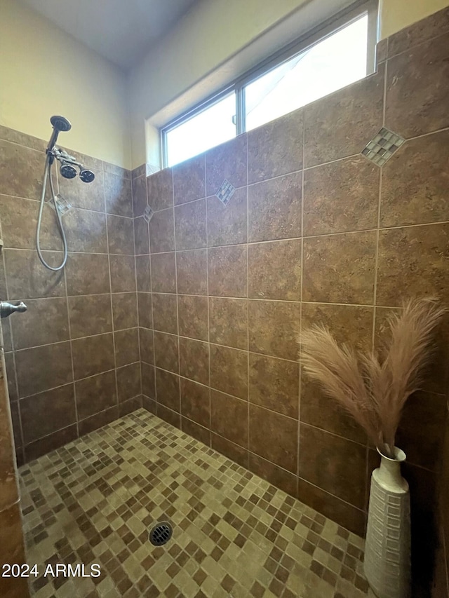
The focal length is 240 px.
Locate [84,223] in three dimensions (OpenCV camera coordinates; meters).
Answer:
(-0.91, -0.49, 1.54)

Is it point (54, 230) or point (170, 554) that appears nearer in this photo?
point (170, 554)

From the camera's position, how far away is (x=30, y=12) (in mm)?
1267

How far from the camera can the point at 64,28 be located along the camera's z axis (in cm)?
137

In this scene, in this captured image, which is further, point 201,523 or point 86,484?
point 86,484

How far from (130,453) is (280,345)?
3.78 ft

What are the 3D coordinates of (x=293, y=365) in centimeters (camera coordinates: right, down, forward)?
(32, 31, 110)

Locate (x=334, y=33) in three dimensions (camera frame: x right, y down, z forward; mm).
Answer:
(481, -1158, 1028)

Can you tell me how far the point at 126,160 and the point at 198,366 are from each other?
1.57 meters

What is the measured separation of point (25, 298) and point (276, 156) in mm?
1523

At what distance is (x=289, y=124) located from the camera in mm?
1023

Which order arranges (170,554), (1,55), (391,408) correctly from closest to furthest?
1. (391,408)
2. (170,554)
3. (1,55)

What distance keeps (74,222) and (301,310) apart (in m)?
1.47

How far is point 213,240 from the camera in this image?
52.2 inches

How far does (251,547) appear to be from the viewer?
3.06 ft

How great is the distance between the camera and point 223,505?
1.11m

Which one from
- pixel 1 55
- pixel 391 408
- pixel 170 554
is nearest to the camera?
pixel 391 408

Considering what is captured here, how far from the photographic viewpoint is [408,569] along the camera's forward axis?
763 mm

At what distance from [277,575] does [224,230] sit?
144 cm

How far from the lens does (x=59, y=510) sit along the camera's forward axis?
1090 millimetres

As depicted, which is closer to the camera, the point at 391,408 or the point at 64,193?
the point at 391,408

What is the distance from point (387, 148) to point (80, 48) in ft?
6.21

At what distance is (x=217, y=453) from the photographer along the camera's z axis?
56.6 inches
